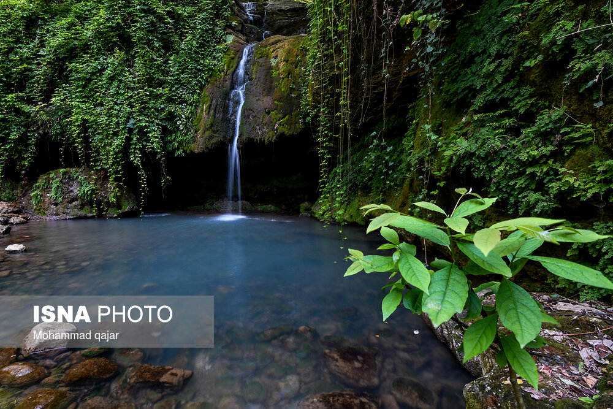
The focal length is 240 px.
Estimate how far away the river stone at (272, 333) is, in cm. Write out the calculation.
Opposite edges: (257, 339), (290, 327)
Real size ≈ 31.2 cm
Apparent size = √((290 - 257)² + (339 - 327)²) = 35 px
Depth = focal length · real size / apparent size = 240 · 31.2 / 35 = 213.9 cm
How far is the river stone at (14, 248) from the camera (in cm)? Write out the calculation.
Opposite edges: (5, 248), (25, 248)
Real size ≈ 34.3 cm
Apparent size = 25 - 5 = 20 px
Depth = focal length · real size / apparent size = 240 · 34.3 / 20 = 411.6 cm
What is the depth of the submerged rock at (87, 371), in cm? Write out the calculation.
Opposite edges: (63, 377), (118, 367)
Real size ≈ 38.3 cm
Apparent size = √((118 - 63)² + (377 - 367)²) = 56 px
Depth = focal length · real size / apparent size = 240 · 38.3 / 56 = 164.1 cm
